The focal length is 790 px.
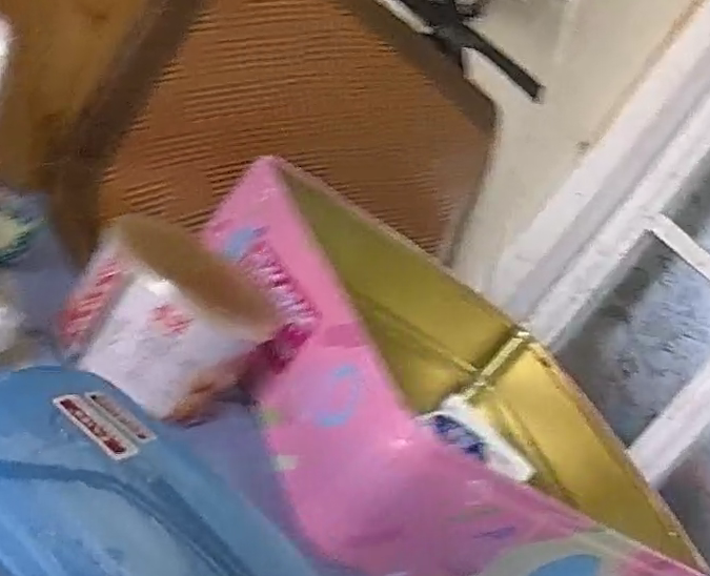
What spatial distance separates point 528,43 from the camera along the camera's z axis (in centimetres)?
67.8

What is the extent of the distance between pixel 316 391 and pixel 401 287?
286 millimetres

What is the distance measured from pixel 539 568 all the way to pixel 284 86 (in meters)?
0.352

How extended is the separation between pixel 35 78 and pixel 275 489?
1.037ft

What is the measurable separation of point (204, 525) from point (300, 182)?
408mm

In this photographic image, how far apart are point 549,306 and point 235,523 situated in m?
0.705

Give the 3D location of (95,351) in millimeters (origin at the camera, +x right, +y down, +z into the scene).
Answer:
(-103, 24, 300)

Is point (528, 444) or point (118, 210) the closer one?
point (118, 210)

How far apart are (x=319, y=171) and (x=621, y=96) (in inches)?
15.21

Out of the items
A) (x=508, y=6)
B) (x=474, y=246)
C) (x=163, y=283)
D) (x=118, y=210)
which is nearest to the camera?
(x=163, y=283)

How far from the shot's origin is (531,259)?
31.76 inches

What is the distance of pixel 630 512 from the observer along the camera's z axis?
20.30 inches

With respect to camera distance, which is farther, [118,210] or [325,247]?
[325,247]

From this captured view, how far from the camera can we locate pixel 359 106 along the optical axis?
57.6cm

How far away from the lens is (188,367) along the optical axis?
304 mm

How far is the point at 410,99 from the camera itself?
60.2 cm

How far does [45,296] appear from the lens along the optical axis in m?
0.334

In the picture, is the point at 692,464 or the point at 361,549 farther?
the point at 692,464

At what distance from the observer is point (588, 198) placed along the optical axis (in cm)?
78.4

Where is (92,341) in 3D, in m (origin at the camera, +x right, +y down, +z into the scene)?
(-0.105, 0.020, 0.301)

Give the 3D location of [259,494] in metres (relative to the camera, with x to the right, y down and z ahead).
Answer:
(-0.038, 0.084, 0.310)

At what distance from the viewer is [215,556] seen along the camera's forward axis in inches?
5.69

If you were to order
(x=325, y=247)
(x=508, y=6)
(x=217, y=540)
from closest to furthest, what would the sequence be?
(x=217, y=540), (x=325, y=247), (x=508, y=6)
